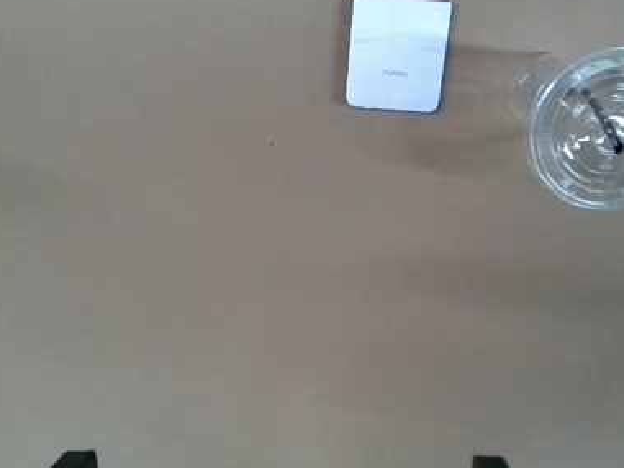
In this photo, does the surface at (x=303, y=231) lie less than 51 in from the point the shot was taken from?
yes

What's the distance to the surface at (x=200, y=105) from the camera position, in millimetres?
525 mm

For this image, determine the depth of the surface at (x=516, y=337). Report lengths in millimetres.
586 mm

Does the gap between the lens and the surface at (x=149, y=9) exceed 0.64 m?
no

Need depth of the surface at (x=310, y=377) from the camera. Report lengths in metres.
0.617 m

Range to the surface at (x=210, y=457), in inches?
26.1 in

